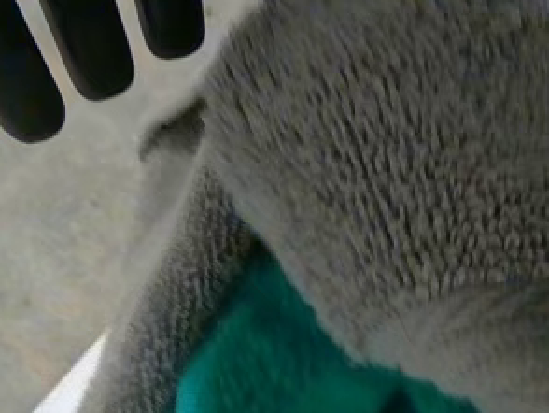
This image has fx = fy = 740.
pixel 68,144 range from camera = 20.1 inches.
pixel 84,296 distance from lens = 20.8 inches.
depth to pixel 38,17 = 19.3 inches.
